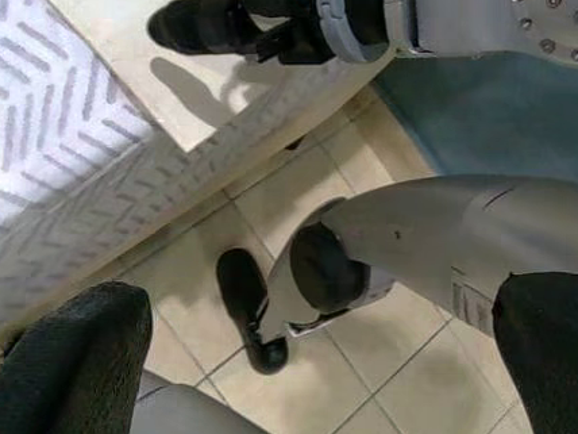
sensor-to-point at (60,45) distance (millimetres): 318
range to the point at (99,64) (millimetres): 326
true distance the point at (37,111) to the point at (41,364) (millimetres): 279
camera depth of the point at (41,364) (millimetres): 67
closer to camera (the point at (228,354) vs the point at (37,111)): point at (37,111)
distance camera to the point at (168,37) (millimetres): 315
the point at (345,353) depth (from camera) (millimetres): 811
